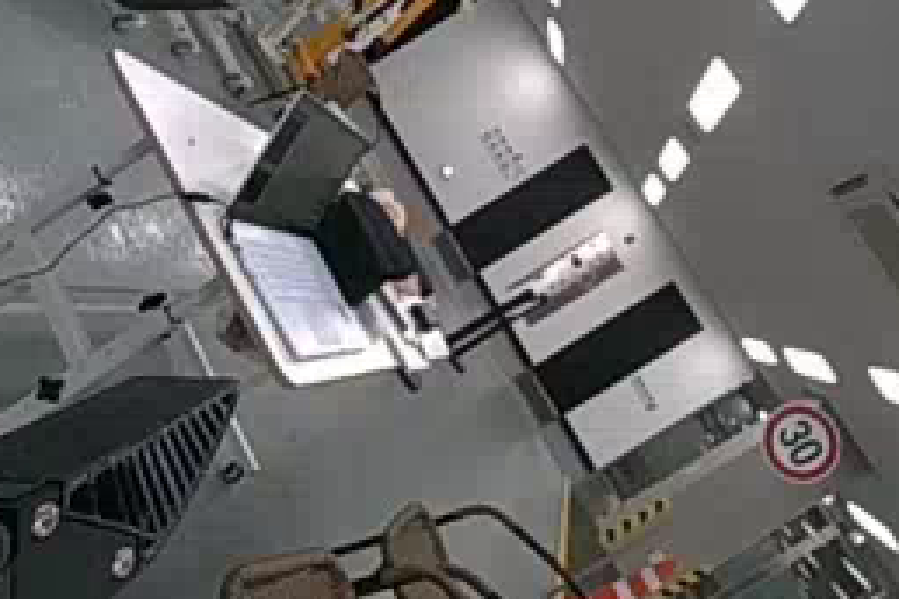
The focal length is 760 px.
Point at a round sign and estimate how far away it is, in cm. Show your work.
Location: (803, 433)
Edges: (773, 414), (832, 473)
Span in the image = sqrt((832 - 773)^2 + (473 - 414)^2) = 83 px
Real span ≈ 48.3 cm
Depth = focal length * real span / span in the image = 760 * 48.3 / 83 = 442.3 cm
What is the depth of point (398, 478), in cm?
355.4
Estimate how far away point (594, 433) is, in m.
10.178
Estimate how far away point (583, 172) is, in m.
9.806
